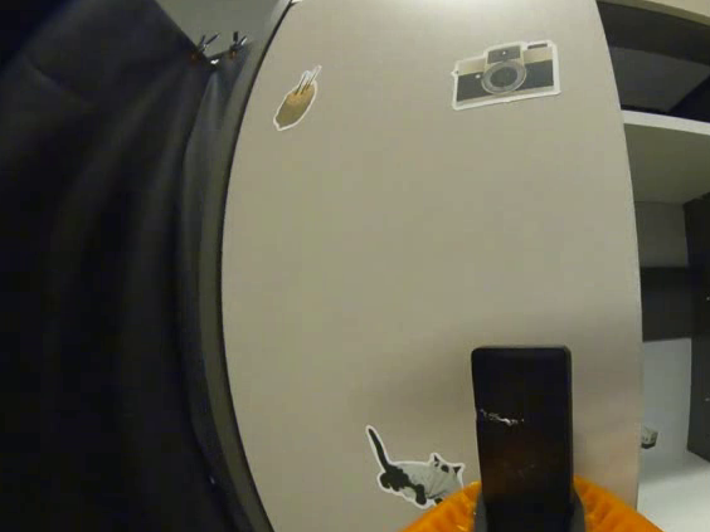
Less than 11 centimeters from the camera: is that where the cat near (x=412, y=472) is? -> no
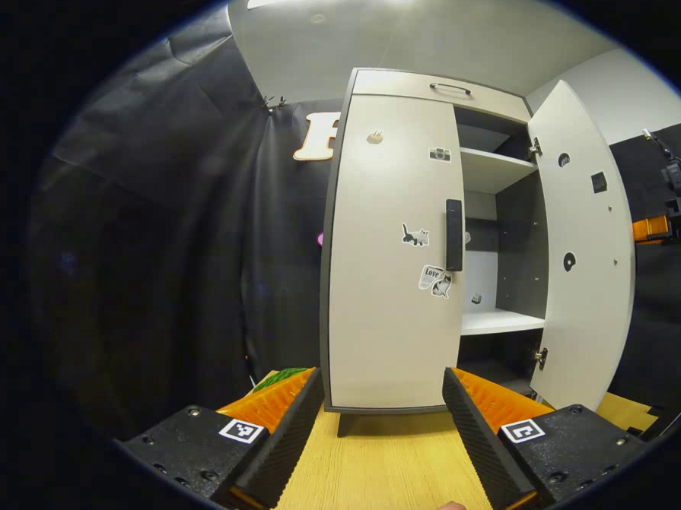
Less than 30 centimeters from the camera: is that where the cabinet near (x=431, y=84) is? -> no
